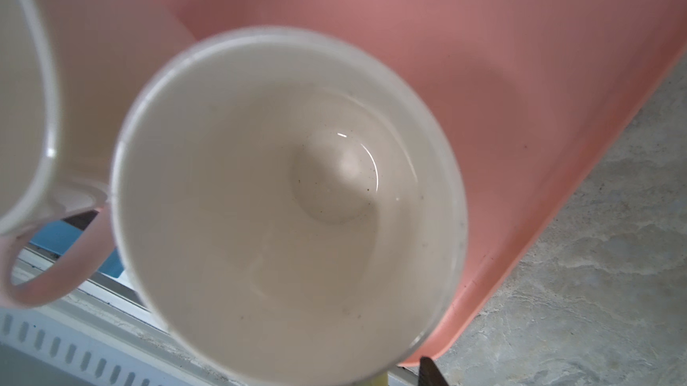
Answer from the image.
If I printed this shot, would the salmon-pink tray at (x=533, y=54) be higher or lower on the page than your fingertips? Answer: higher
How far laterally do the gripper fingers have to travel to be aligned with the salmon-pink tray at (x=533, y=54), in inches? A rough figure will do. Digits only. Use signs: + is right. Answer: 4
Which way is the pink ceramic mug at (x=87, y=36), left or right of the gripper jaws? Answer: left
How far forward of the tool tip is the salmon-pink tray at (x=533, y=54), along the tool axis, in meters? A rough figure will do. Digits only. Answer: 0.10
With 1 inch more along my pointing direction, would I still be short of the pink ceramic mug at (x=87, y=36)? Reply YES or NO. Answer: NO
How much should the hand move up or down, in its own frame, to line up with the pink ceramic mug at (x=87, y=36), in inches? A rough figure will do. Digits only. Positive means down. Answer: -4
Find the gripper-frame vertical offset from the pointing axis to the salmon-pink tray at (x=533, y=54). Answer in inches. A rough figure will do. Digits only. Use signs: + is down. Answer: -4
